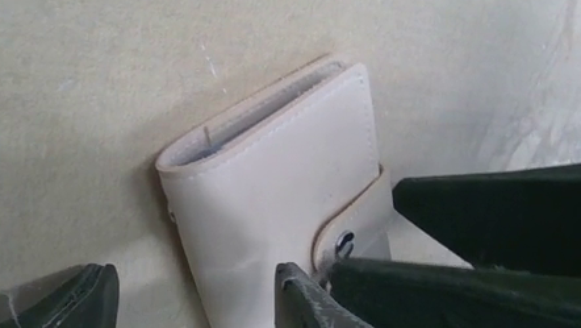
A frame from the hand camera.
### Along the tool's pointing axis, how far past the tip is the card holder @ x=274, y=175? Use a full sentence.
The approach depth from the fingertips to the card holder @ x=274, y=175 is about 29 mm.

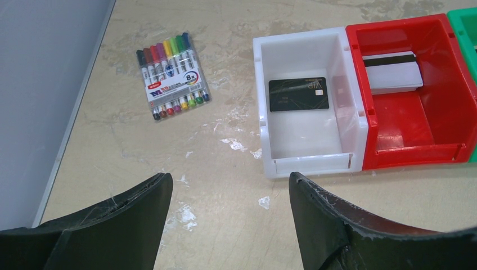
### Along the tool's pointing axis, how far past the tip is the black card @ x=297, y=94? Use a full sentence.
The approach depth from the fingertips to the black card @ x=297, y=94 is about 215 mm.

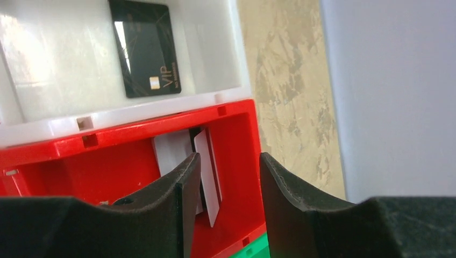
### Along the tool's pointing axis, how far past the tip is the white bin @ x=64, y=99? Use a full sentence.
The approach depth from the fingertips to the white bin @ x=64, y=99 is about 53 mm.

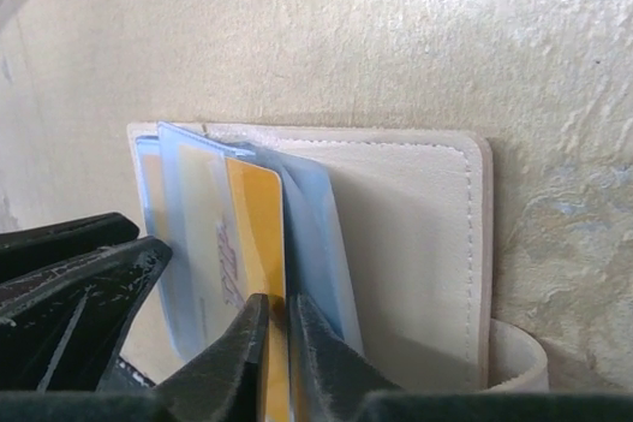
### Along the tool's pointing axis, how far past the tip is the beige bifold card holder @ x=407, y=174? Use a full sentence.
The approach depth from the fingertips to the beige bifold card holder @ x=407, y=174 is about 6 mm.

